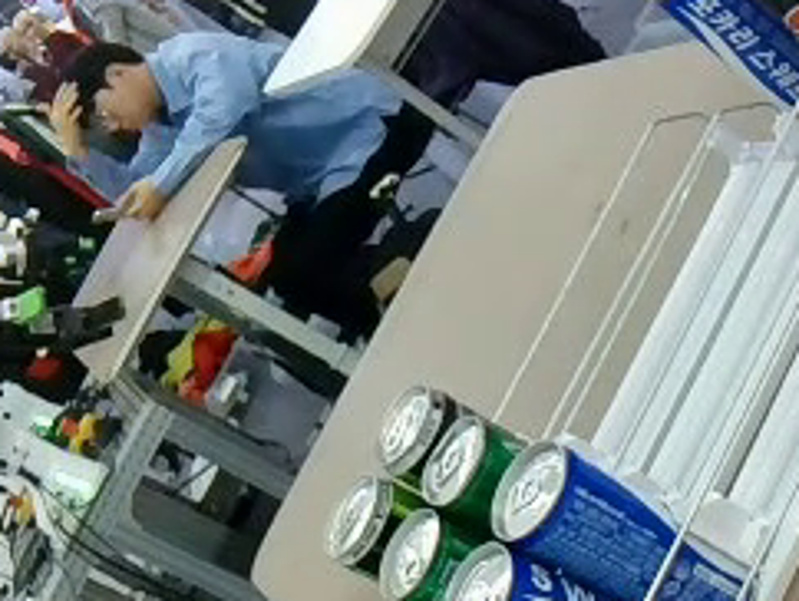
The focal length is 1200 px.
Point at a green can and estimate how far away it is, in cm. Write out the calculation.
Location: (463, 470)
Edges: (450, 514), (494, 425)
Size in pixels = sqrt((494 - 450)^2 + (514 - 425)^2) = 99 px
True size ≈ 5.1 cm
Depth = focal length * true size / size in pixels = 1200 * 5.1 / 99 = 61.8 cm
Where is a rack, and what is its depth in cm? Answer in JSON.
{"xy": [721, 388], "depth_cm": 70.2}
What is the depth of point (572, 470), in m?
0.539
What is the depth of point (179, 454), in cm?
334.5
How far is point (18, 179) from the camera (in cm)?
378.7
